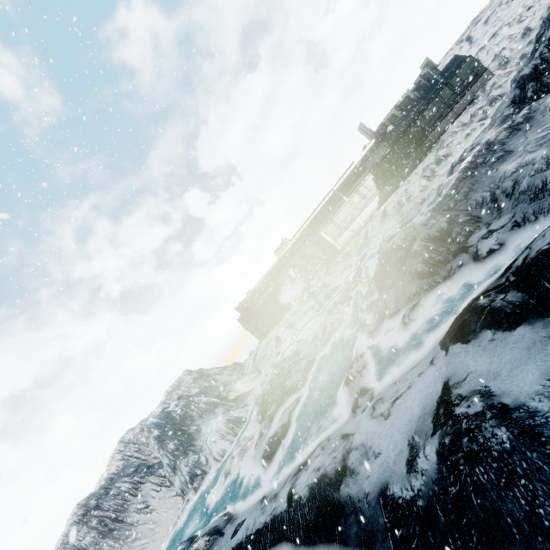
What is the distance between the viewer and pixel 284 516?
7.81 metres

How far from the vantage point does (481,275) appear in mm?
8508

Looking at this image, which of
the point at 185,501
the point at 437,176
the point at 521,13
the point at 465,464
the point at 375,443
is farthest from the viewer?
the point at 521,13

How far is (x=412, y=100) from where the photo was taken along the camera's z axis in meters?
25.2

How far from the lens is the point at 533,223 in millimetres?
7867

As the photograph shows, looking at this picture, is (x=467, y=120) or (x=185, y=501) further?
(x=467, y=120)

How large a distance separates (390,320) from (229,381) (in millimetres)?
20877

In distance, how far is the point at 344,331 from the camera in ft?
48.9

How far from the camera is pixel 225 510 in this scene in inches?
472

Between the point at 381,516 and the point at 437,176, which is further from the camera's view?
the point at 437,176

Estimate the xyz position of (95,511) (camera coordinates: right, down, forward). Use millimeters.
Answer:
(-11647, 15389, 17875)

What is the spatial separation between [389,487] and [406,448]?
32.3 inches

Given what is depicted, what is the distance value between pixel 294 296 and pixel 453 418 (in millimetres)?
25113

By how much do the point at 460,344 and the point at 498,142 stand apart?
9974 mm

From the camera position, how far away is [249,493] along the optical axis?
37.4 ft

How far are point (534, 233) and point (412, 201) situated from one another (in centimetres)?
1335

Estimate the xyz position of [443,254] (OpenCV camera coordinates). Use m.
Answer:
(6.17, -0.74, 10.05)

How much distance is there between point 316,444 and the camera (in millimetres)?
9461

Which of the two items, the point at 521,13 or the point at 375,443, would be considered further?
the point at 521,13

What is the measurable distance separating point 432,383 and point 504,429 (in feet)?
7.95

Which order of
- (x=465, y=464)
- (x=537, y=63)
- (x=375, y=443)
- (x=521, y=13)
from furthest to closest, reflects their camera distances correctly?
(x=521, y=13), (x=537, y=63), (x=375, y=443), (x=465, y=464)

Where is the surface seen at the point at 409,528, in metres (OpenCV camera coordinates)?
(2.33, 4.38, 4.76)

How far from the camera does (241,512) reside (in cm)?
1041
